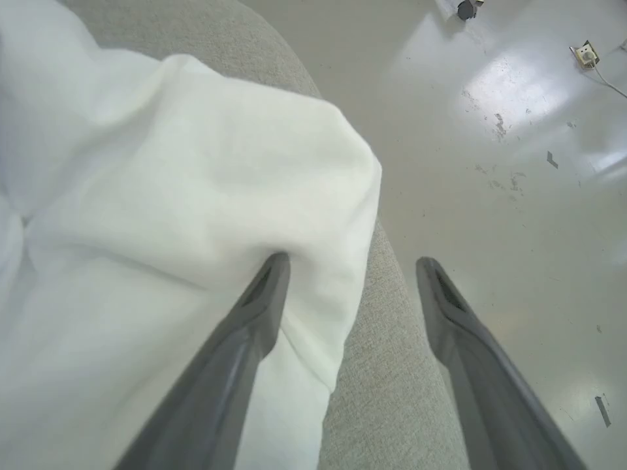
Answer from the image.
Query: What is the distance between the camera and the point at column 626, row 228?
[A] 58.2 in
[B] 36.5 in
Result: [B] 36.5 in
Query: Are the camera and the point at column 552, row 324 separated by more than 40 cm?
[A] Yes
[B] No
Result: [A] Yes
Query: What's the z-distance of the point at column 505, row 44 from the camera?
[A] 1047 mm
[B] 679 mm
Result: [A] 1047 mm
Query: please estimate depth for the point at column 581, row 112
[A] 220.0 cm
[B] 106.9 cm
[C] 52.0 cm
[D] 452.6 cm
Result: [B] 106.9 cm
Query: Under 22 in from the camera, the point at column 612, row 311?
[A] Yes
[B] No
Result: [B] No
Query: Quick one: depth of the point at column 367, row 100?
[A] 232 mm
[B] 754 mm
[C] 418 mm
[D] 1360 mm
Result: [B] 754 mm
